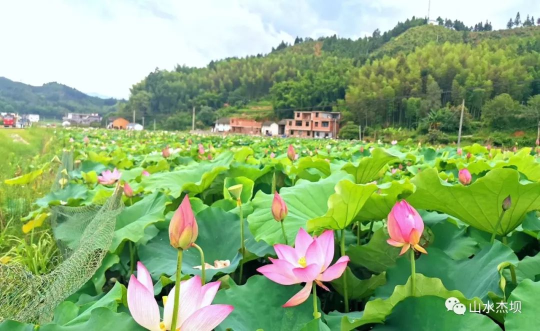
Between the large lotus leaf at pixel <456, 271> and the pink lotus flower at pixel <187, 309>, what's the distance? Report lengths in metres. 0.77 m.
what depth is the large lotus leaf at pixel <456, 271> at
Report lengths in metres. 1.38 m.
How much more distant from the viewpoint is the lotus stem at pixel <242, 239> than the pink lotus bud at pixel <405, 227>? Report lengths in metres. 0.43 m.
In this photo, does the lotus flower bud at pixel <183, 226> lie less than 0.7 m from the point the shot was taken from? No.
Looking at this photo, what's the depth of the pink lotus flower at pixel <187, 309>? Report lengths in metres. 1.02 m.
